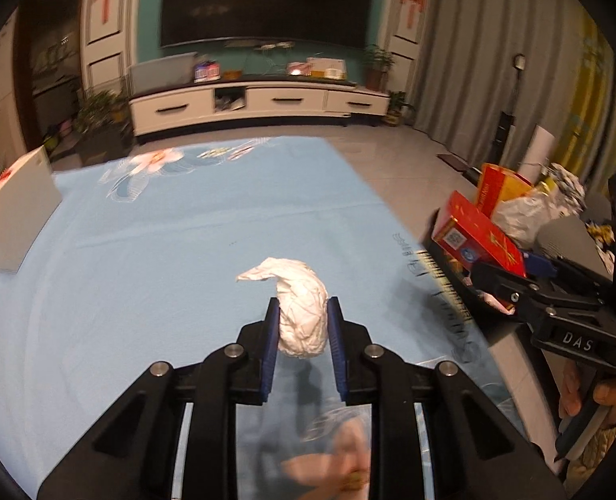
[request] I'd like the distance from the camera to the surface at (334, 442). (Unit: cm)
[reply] 13.5
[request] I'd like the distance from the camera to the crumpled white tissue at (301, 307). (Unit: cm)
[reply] 11.1
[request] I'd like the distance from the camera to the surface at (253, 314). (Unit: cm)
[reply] 20.3
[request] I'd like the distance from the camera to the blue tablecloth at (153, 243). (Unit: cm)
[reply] 24.2
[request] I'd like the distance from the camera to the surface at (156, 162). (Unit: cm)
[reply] 36.8
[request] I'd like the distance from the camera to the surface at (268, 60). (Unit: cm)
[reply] 148.1
